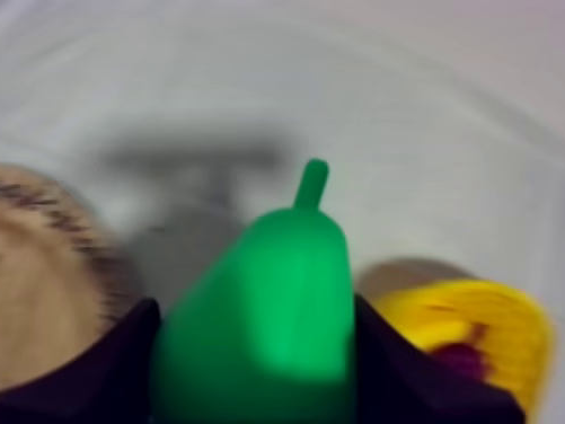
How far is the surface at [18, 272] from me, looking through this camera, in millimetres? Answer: 325 mm
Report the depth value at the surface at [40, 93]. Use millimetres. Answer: 347 mm
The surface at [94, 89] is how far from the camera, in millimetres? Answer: 357 mm
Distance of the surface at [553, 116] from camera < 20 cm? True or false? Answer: False
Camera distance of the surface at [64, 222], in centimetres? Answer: 33.3 cm
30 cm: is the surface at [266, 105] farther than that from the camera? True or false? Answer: True
